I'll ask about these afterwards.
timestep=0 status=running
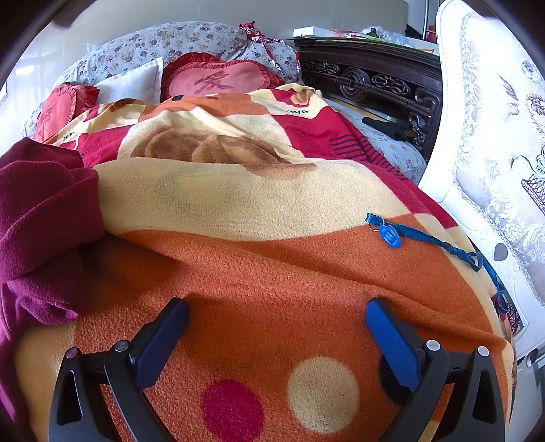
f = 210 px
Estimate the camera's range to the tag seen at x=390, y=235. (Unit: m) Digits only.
0.122

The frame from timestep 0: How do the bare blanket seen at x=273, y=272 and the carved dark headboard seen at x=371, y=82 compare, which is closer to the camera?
bare blanket

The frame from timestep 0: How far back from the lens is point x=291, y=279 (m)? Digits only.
0.100

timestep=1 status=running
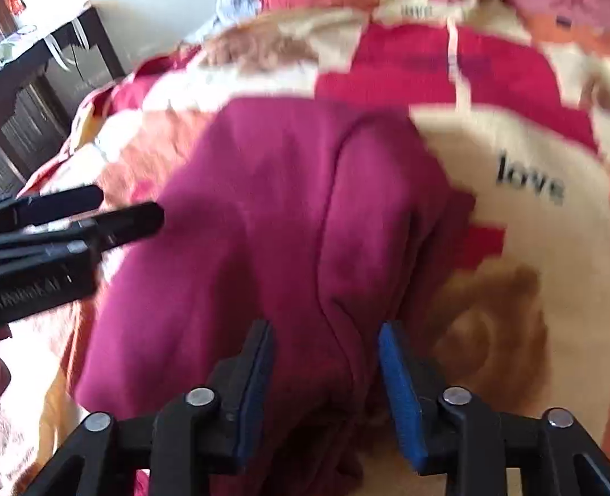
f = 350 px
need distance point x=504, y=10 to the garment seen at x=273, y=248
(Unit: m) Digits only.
0.576

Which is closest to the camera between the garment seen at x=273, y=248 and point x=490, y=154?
garment seen at x=273, y=248

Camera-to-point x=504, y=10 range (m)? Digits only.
0.414

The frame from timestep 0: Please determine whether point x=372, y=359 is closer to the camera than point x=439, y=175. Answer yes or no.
yes

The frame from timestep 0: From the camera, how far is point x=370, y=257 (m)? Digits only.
0.120

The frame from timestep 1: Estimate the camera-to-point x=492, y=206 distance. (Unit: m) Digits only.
0.207

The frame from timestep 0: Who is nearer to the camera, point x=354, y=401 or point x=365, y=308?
point x=354, y=401

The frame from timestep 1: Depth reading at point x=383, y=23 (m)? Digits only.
0.434

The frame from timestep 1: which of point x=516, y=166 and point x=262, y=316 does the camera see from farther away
point x=516, y=166

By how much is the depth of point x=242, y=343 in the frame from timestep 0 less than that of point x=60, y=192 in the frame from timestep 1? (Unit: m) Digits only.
0.089

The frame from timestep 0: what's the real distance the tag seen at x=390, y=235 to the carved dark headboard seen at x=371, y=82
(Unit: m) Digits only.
0.826

